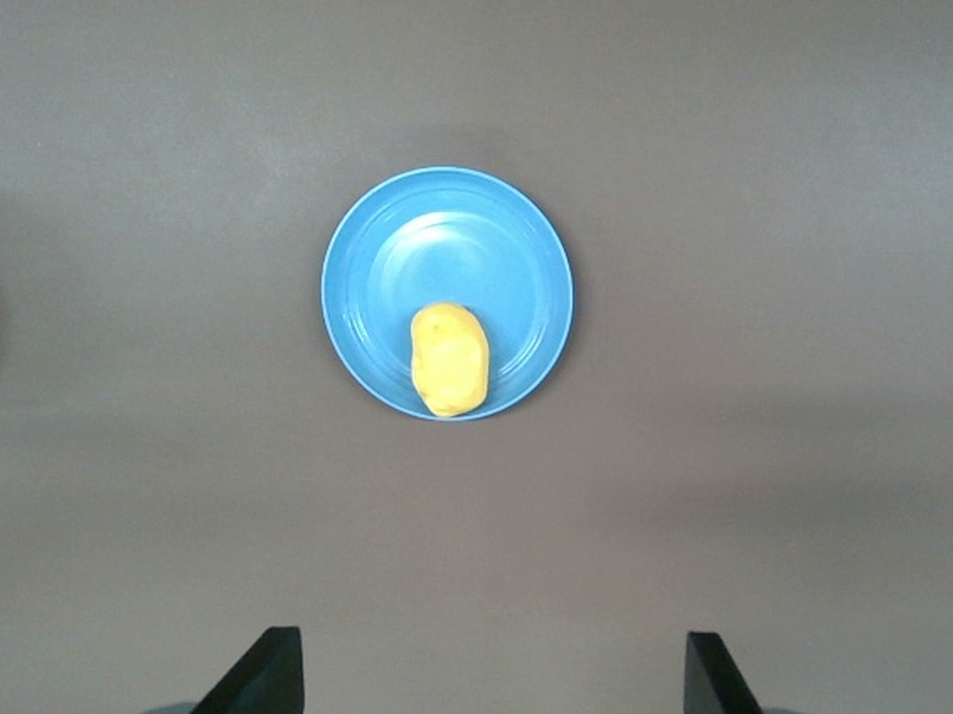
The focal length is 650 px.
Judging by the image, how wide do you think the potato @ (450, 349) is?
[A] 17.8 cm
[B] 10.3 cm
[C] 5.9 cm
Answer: [C] 5.9 cm
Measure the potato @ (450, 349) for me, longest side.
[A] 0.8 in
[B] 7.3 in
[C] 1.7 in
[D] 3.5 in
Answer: [D] 3.5 in
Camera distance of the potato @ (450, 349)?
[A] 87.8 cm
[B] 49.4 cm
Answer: [B] 49.4 cm
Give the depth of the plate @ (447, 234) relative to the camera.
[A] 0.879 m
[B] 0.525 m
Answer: [B] 0.525 m
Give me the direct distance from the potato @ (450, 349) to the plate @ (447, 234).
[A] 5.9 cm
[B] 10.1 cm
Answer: [B] 10.1 cm
